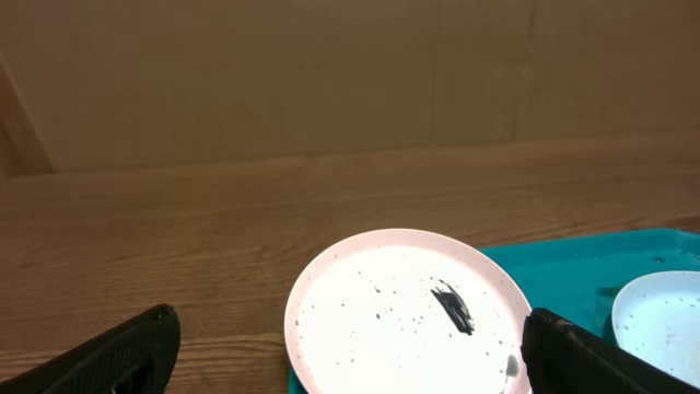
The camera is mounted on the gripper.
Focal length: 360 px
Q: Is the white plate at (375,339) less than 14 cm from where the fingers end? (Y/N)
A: N.
